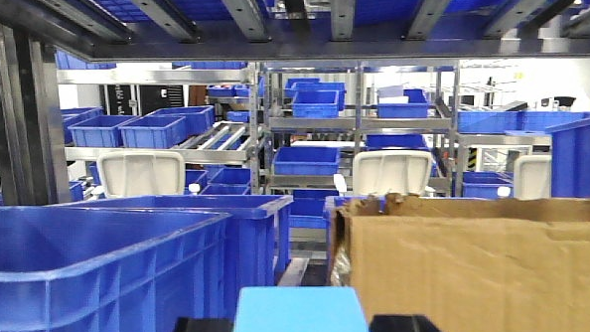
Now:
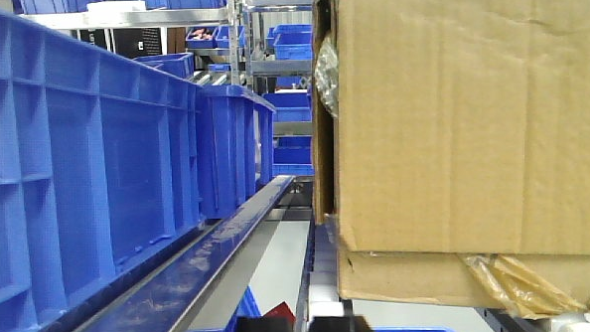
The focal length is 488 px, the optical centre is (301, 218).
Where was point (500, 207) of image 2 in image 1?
out of view
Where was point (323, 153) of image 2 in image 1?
hidden
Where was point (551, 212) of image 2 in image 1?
out of view
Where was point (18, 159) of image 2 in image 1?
out of view
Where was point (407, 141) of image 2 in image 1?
out of view
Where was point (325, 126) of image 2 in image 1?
hidden
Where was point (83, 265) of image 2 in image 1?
out of view
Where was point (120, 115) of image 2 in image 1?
[167, 281]
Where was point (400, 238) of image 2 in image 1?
out of view
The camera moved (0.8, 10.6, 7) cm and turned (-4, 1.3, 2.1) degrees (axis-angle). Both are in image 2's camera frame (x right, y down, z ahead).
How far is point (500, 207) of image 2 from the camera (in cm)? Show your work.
In image 1: out of view, so can't triangulate
Depth by eye ≈ 29.0 cm
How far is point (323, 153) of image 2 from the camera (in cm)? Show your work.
In image 1: hidden, so can't triangulate
Depth by eye ≈ 32.8 cm
